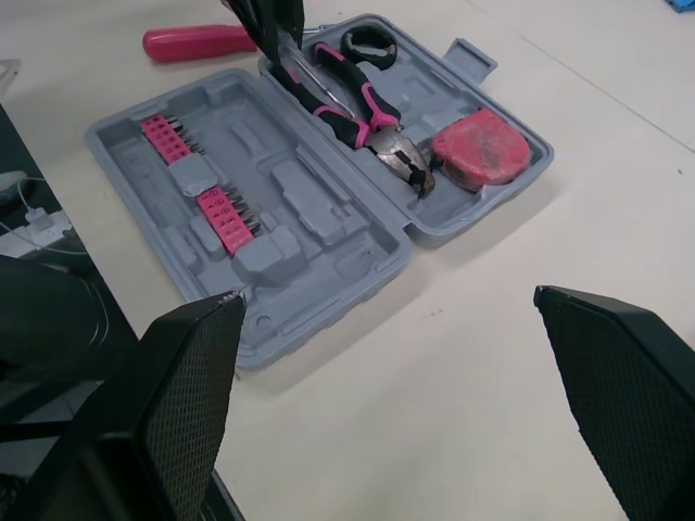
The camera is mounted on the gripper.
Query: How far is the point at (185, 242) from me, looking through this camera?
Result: 24.9 centimetres
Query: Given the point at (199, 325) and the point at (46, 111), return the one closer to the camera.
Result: the point at (199, 325)
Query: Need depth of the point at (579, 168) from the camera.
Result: 31.4 centimetres
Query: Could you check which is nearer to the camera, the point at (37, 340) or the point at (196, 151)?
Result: the point at (196, 151)
